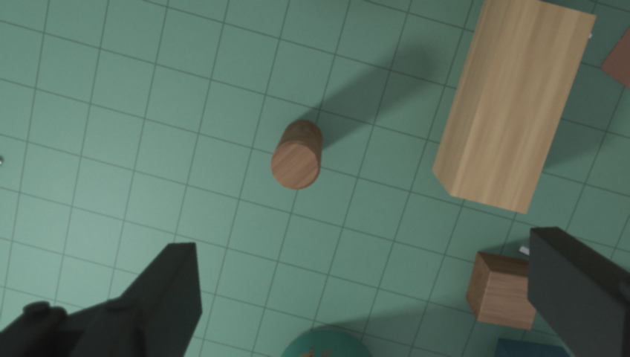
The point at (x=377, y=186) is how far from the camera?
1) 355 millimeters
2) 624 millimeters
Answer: 1) 355 millimeters
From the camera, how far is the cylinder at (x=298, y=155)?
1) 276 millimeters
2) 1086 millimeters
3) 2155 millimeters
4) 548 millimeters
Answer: 1) 276 millimeters
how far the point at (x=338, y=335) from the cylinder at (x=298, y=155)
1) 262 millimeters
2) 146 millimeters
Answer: 2) 146 millimeters
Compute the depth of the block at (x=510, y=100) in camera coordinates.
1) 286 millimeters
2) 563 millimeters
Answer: 1) 286 millimeters
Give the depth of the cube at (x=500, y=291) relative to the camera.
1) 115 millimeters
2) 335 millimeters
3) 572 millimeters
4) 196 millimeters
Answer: 2) 335 millimeters
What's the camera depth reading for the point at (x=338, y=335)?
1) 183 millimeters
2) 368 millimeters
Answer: 2) 368 millimeters
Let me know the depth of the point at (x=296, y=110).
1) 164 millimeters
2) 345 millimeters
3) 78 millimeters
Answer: 2) 345 millimeters
